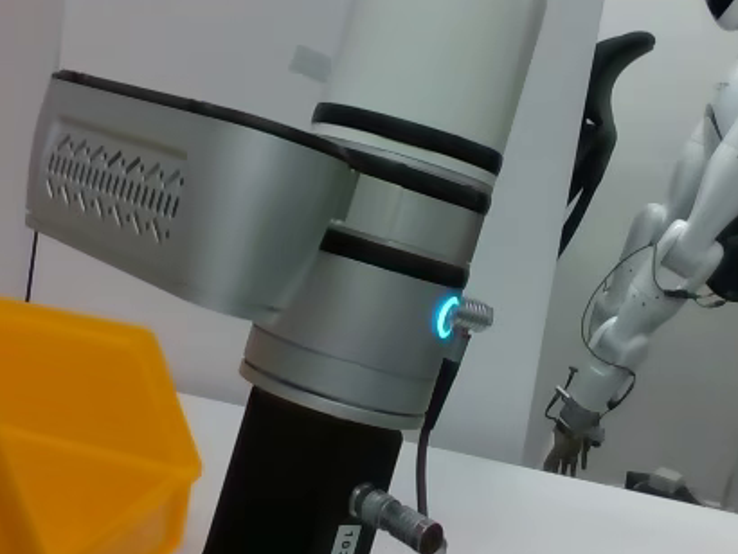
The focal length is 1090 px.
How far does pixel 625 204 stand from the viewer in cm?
253.1

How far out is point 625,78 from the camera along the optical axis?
2.465 meters

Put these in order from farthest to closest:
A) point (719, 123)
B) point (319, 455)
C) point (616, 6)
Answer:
point (616, 6) > point (719, 123) > point (319, 455)

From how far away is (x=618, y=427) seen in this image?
2564 mm

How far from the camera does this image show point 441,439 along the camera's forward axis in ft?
2.765

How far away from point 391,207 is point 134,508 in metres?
0.205

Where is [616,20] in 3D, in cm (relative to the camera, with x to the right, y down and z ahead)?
(55.1, -57.3, 244.0)

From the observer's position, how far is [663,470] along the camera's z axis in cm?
231.7

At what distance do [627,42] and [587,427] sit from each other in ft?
2.350

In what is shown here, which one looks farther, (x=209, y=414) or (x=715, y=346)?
(x=715, y=346)

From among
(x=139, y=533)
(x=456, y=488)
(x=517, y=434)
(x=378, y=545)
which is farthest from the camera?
(x=517, y=434)

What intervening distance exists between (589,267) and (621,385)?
2.100 ft

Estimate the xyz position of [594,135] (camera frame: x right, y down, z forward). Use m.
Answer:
(0.407, -0.256, 1.979)

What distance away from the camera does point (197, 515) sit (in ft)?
2.030

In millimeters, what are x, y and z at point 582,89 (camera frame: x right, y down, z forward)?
(154, -136, 789)

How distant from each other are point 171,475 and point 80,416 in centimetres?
5.6

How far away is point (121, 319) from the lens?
85.2cm

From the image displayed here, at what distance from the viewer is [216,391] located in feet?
2.804

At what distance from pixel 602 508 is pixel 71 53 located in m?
0.503

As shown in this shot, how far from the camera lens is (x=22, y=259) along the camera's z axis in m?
0.841

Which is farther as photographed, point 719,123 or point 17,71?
point 719,123

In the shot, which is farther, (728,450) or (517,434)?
(728,450)

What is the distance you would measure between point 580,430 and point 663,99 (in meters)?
0.844
